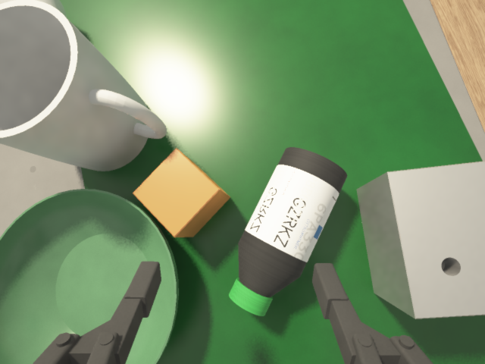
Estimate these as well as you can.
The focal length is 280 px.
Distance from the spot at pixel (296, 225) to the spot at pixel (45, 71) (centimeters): 24.0 centimeters
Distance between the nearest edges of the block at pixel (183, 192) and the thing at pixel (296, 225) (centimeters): 2.7 centimeters
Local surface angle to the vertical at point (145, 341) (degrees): 55°
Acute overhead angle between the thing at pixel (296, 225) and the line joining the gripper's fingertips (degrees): 64°
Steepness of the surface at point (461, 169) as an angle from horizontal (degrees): 0°
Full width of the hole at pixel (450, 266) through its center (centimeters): 1.0 centimeters
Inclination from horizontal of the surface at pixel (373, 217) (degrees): 90°
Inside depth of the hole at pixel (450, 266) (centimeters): 1.5 centimeters
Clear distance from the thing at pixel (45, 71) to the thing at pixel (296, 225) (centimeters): 9.0 centimeters
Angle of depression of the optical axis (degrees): 78°
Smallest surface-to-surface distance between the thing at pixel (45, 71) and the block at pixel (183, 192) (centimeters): 1.7 centimeters
